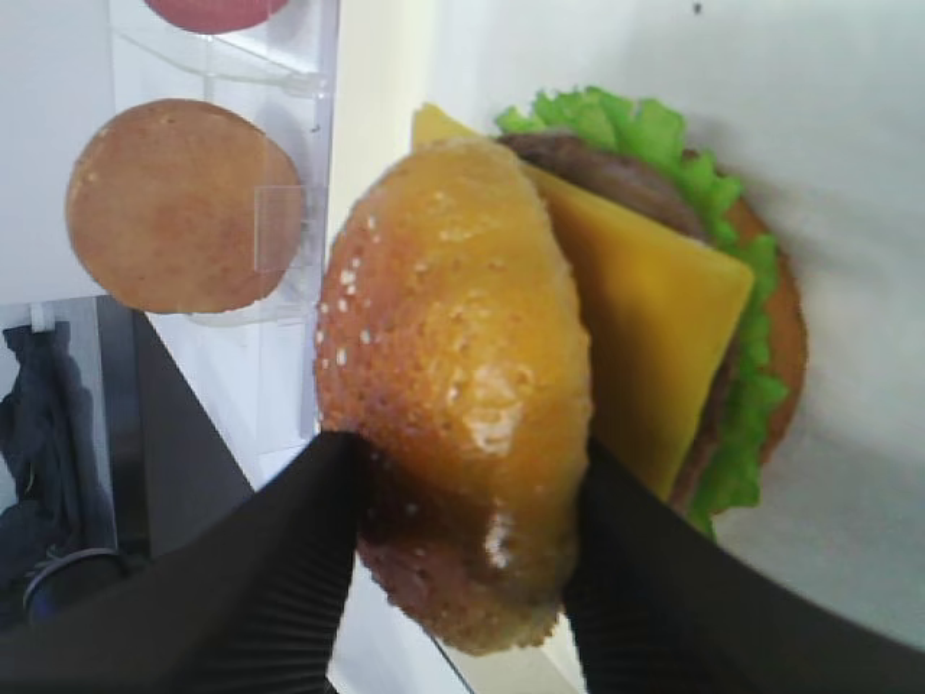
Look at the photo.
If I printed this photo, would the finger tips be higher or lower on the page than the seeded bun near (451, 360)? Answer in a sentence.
The finger tips are lower in the photo.
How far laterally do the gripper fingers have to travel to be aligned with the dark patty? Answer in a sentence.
The off-center distance of the dark patty from the gripper centerline is 2.8 centimeters right.
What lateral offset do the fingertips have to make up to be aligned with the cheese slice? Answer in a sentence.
Lining my fingers up with the cheese slice takes a sideways move of 3.2 centimeters right.
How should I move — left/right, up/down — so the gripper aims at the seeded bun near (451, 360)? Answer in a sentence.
Relative to where the gripper currently aims, the seeded bun near (451, 360) lies 0.2 centimeters left and 2.9 centimeters up.
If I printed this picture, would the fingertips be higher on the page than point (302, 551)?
Yes.
